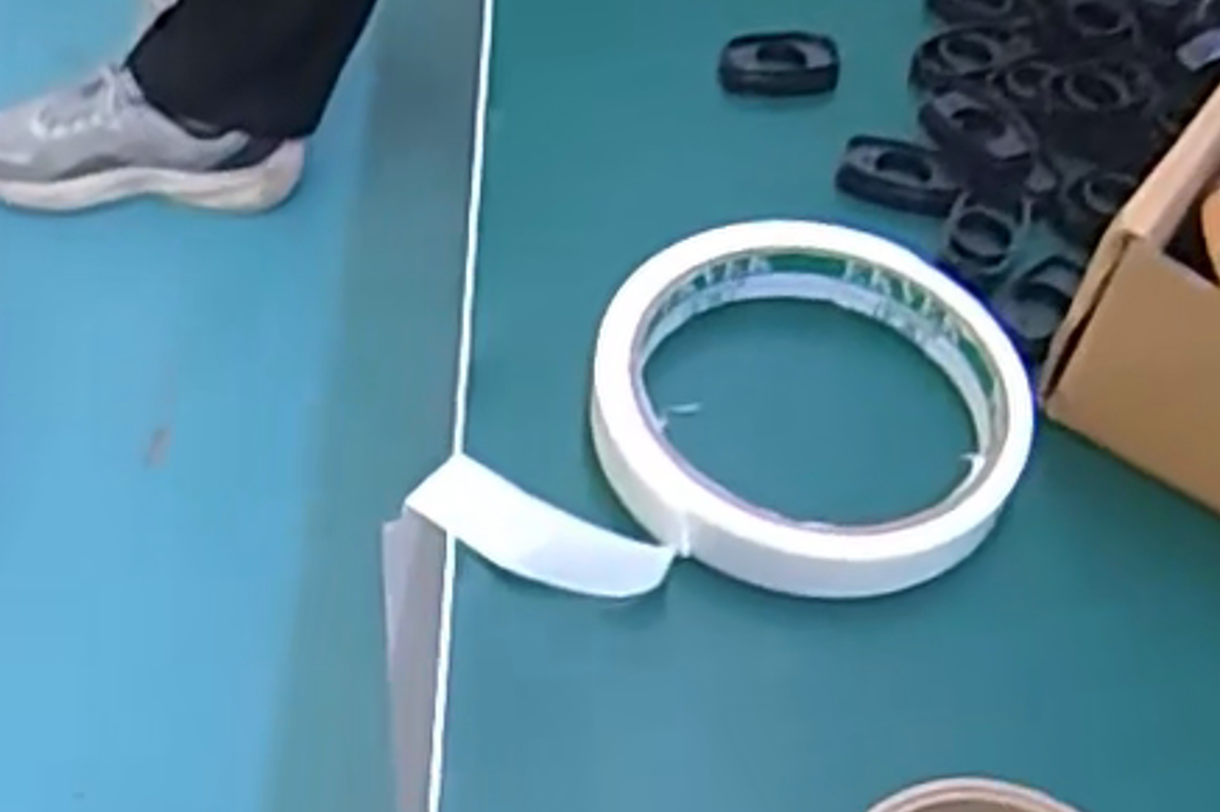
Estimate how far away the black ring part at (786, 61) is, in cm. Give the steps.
Opposite edges: (716, 65), (841, 65)
Physical size ~ 3.4 cm
Size in pixels = 841 - 716 = 125 px
Focal length ~ 1610 px
Distance from the camera = focal length * physical size / size in pixels = 1610 * 3.4 / 125 = 43.8 cm
